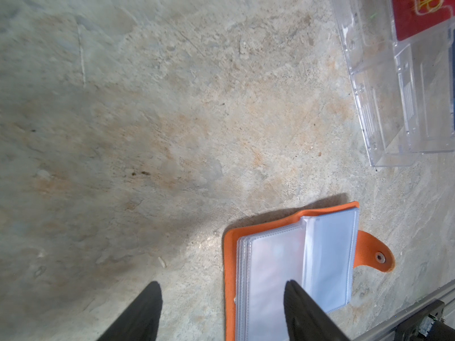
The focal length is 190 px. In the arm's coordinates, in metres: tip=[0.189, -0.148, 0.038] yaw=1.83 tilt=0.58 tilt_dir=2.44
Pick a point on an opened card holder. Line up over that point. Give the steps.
Opened card holder: pixel (330, 251)
Spot straight below the gripper: (194, 257)
Gap right in the image ≈ 0.125 m
Gap up in the image ≈ -0.021 m, ignoring height (the point only appears above the landing spot because of the viewpoint)
Image right, in the arm's axes = (cos(yaw), sin(yaw)) = (cos(1.83), sin(1.83)) = (-0.256, 0.967)
Image up, in the arm's axes = (-sin(yaw), cos(yaw)) = (-0.967, -0.256)
Move = gap right × image right + gap up × image up = 0.125 × (-0.256, 0.967) + (-0.021) × (-0.967, -0.256) = (-0.012, 0.126) m
New position = tip + move = (0.189, -0.148) + (-0.012, 0.126) = (0.177, -0.022) m
Length of the move = √((-0.012)² + 0.126²) = 0.127 m
Lined up already (within 0.02 m)? 0.127 ≥ 0.02, so no
